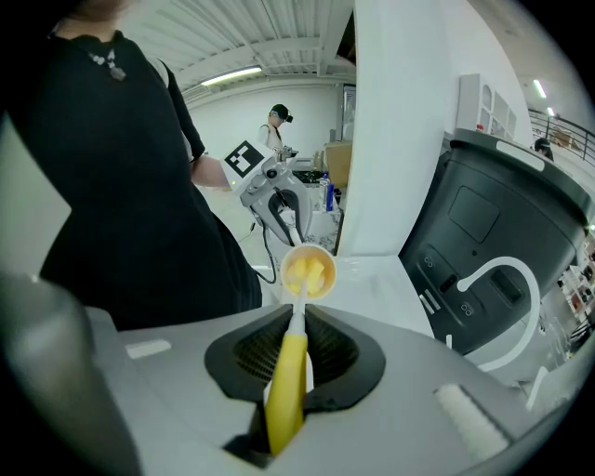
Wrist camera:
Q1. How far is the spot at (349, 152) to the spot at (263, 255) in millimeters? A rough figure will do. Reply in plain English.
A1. The vector from the spot at (349, 152) to the spot at (263, 255) has a length of 1461 mm.

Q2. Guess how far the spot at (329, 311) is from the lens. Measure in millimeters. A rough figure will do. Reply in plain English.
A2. The range from the camera to the spot at (329, 311) is 91 mm.

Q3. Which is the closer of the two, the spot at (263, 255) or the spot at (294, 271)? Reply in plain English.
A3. Between the spot at (263, 255) and the spot at (294, 271), the one more in the foreground is the spot at (294, 271).

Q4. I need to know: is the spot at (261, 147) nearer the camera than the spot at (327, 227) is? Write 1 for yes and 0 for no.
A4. 1

